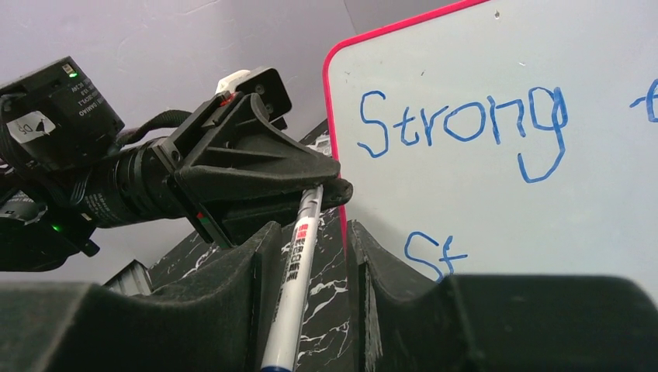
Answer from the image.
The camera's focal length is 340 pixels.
Point (395, 76) appears at a camera distance of 27.0 cm.
Comparing point (191, 197) with point (251, 257), the nearer to the camera is point (251, 257).
The z-distance from the camera to point (461, 91) is 24.7 cm.
Comparing point (519, 314) and point (124, 167), the more distant object is point (124, 167).
Along the camera's viewing axis, point (178, 239) is 71.2 cm out.
